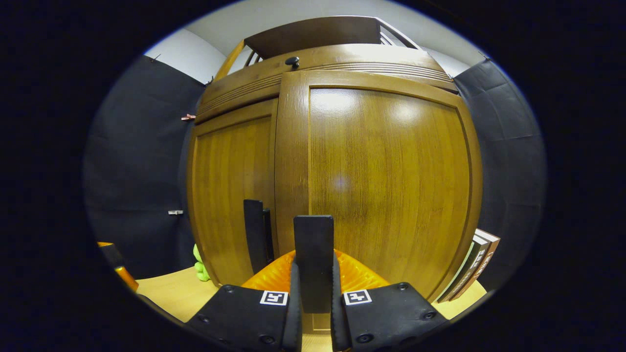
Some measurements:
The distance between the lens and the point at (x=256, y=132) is 238 mm.
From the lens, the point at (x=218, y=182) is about 261 mm away.
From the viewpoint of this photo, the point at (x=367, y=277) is 78 mm away.
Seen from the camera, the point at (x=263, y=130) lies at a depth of 234 mm.
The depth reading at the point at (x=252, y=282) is 74 mm.
